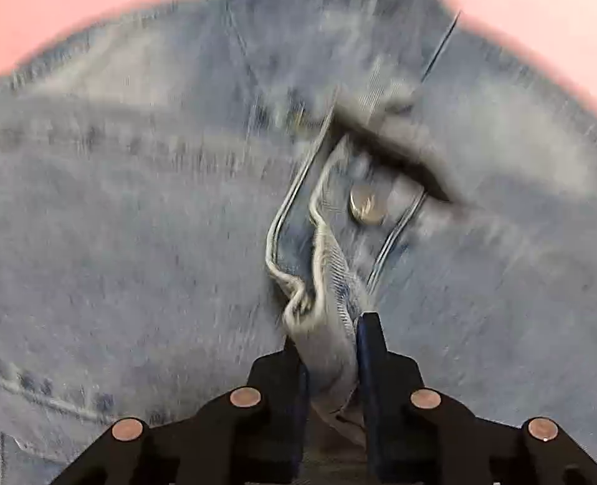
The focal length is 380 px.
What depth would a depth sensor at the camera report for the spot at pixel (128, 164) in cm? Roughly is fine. 13 cm
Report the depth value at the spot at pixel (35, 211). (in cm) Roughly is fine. 12 cm
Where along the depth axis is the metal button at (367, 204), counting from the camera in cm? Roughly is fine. 13 cm
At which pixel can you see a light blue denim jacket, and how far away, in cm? (112, 212), 12 cm
